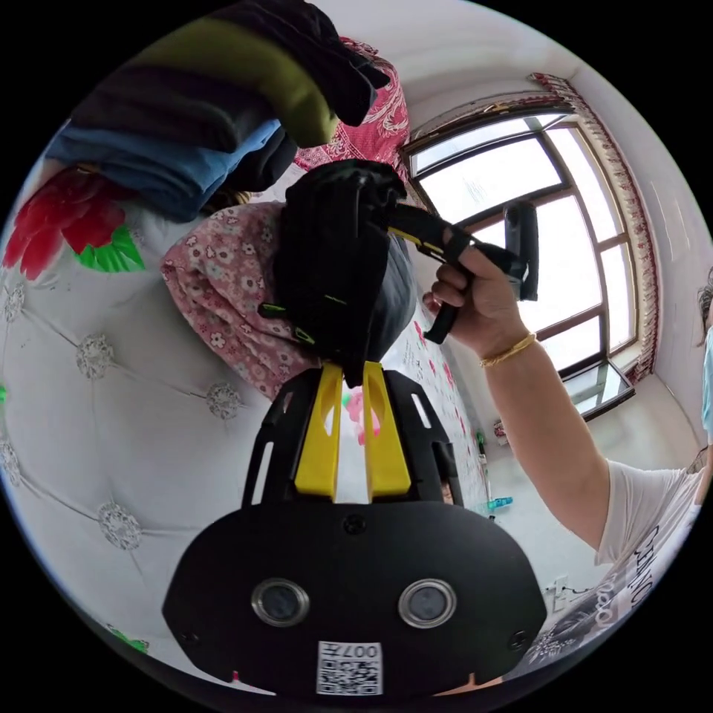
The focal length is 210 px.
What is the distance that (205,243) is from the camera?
11.1 centimetres

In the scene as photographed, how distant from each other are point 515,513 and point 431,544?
1.94 m

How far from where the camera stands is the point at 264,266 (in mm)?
140

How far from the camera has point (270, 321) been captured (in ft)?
0.48

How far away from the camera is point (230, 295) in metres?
0.13

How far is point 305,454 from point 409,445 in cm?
3.9

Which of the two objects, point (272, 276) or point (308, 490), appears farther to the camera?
point (272, 276)

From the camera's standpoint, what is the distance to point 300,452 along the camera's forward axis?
72 mm

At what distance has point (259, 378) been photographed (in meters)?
0.17

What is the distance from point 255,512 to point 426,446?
63 mm

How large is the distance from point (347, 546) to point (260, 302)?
5.94 inches

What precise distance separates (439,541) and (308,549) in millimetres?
33

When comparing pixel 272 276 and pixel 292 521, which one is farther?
pixel 272 276

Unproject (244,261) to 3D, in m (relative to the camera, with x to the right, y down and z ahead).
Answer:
(-0.084, -0.076, 0.130)

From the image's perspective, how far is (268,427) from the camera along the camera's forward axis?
78 mm

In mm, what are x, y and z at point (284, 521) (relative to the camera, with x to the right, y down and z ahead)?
(-20, 42, 45)

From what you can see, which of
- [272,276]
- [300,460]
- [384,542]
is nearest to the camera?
[384,542]

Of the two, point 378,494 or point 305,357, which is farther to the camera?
point 305,357

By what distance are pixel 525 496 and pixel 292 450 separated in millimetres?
1994

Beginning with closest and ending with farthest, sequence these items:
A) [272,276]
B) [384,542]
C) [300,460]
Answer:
[384,542], [300,460], [272,276]

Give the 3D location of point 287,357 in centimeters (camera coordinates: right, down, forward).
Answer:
(-5.7, -0.6, 16.2)

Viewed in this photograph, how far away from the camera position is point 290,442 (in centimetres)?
7.3

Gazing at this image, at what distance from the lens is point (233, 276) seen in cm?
12.8
